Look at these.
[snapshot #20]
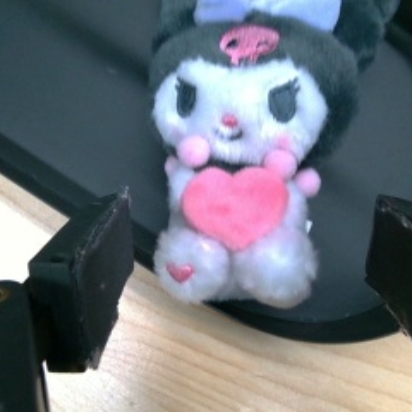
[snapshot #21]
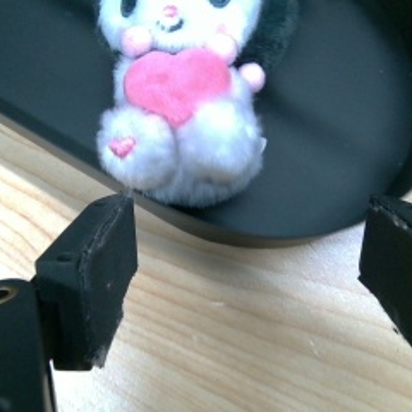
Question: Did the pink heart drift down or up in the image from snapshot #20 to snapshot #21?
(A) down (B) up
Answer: (B) up

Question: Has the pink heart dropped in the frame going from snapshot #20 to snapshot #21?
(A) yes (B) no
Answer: (B) no

